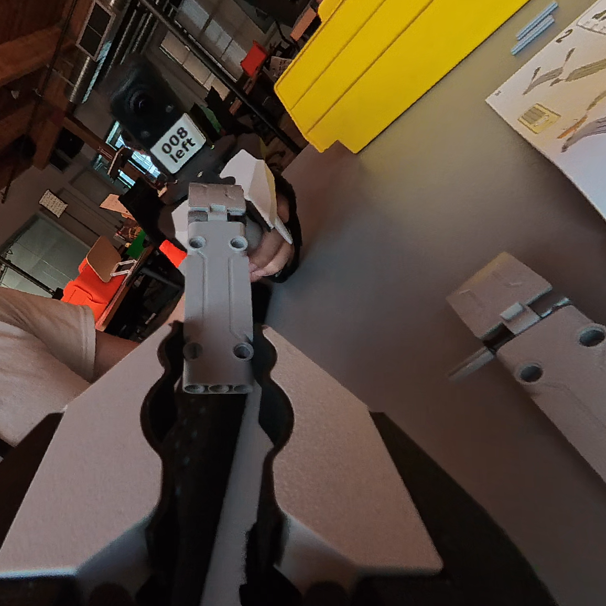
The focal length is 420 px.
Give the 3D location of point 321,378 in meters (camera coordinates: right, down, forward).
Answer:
(0.004, 0.020, 0.106)

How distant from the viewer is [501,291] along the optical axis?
15.3 centimetres

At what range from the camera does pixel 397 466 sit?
81 mm

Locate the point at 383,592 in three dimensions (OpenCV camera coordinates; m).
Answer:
(0.011, 0.042, 0.058)

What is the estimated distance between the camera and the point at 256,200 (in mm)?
249

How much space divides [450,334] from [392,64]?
0.928ft

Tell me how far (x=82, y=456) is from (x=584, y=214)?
0.641ft

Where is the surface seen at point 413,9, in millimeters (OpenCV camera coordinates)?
(74, -209, 364)

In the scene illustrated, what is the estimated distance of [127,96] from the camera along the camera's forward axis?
30.2 cm

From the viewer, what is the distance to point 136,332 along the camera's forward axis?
3081 millimetres

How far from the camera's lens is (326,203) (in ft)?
1.43

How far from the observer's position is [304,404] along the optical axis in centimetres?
9.6

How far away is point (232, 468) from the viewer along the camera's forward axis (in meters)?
0.25

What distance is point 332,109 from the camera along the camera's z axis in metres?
0.42
